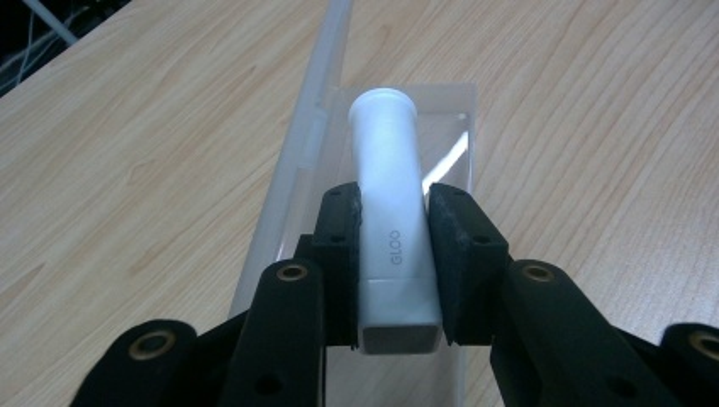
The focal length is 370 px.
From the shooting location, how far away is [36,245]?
0.22m

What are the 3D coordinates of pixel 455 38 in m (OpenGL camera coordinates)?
(0.058, 0.101, -0.224)

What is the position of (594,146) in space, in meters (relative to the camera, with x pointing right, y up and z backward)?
(0.110, 0.027, -0.171)

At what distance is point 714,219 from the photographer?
14.6cm

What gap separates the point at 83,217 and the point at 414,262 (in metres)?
0.22

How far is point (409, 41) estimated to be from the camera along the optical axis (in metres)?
0.23

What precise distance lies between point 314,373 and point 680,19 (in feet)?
0.85

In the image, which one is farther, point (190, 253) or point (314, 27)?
point (314, 27)

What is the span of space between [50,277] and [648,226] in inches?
11.82

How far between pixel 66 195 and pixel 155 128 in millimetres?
69

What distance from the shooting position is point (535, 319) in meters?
0.06

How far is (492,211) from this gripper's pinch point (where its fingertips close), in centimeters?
7.4

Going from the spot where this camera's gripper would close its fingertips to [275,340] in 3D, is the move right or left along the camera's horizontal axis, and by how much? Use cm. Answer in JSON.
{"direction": "left", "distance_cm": 2.3}

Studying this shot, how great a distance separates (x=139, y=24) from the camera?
0.31 meters

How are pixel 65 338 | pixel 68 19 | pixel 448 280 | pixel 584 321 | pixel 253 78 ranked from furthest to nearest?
pixel 68 19, pixel 253 78, pixel 65 338, pixel 448 280, pixel 584 321

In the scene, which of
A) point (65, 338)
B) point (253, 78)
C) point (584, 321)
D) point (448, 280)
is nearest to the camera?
point (584, 321)

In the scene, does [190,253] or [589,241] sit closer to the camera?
[589,241]

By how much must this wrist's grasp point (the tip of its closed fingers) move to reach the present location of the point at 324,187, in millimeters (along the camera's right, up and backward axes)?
(-28, 16, -78)

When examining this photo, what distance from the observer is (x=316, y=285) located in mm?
70

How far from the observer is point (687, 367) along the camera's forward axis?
5.5 cm

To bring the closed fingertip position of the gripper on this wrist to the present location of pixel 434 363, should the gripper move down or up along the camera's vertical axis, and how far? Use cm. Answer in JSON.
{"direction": "down", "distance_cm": 5.5}

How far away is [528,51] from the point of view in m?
0.21

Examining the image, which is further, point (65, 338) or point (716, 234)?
point (65, 338)

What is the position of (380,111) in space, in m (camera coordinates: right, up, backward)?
(0.008, 0.035, -0.138)

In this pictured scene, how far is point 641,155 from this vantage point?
16.4 centimetres

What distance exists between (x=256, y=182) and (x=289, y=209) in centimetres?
12.0

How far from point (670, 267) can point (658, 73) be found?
4.03 inches
